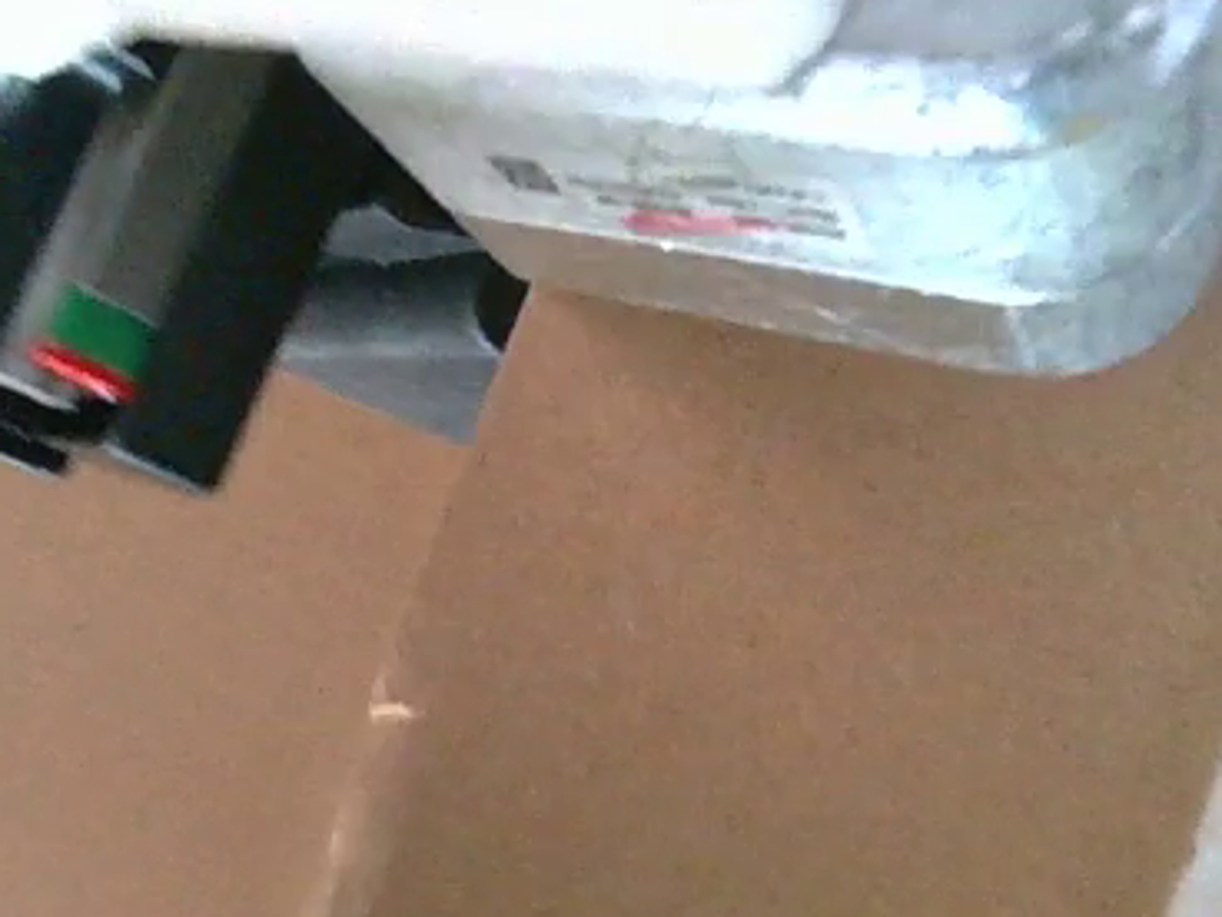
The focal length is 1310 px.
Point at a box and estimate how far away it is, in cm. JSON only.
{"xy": [689, 779], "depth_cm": 7.6}
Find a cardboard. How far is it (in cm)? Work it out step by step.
Location: (815, 689)
Edge pixels: (410, 624), (1172, 878)
Span in pixels = √((1172 − 410)² + (878 − 624)²) = 803 px
True span ≈ 4.6 cm
Depth = focal length × true span / span in pixels = 1310 × 4.6 / 803 = 7.5 cm
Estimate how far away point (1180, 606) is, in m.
0.07
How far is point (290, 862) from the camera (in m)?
0.23
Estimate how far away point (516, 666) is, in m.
0.08
